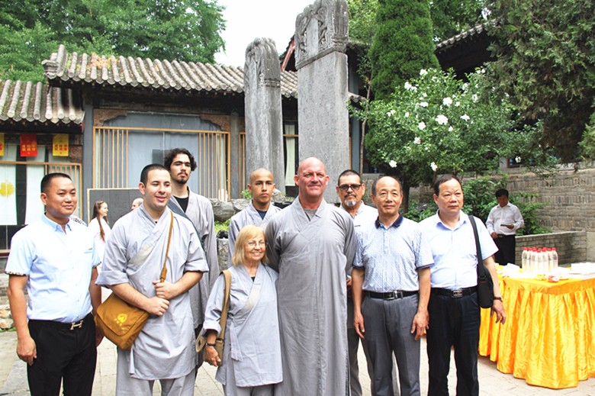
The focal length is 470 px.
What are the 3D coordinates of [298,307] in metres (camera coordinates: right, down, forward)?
(0.01, 0.69, 2.98)

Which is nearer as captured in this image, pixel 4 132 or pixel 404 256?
pixel 404 256

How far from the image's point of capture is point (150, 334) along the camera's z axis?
2781mm

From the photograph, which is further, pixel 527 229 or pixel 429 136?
pixel 527 229

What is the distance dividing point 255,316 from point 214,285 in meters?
0.32

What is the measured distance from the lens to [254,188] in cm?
387

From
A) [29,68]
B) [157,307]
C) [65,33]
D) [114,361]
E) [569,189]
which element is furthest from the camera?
[65,33]

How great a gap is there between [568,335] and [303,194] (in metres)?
2.99

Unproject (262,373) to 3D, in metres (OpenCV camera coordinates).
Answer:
(-0.21, 1.06, 2.86)

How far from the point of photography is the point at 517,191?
38.1 ft

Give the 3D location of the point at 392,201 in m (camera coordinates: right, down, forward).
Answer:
(0.65, 0.02, 3.24)

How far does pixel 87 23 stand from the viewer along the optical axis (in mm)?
18375

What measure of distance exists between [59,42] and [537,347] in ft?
61.2

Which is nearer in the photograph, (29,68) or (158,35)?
(29,68)

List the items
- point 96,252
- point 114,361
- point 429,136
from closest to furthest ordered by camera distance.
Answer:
point 96,252 → point 114,361 → point 429,136

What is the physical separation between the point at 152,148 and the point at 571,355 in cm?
910

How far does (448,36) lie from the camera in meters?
16.8

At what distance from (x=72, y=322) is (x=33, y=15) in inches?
754

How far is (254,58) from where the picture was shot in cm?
911

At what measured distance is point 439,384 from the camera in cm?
340

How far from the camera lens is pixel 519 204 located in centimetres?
1104

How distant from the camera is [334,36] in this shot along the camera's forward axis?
6.90m

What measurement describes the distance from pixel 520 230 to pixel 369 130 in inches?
169
